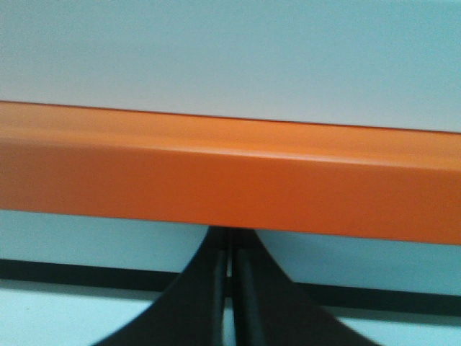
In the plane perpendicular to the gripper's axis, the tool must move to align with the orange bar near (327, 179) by 2.0 cm right and 4.0 cm up.
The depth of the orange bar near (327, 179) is 7.8 cm.
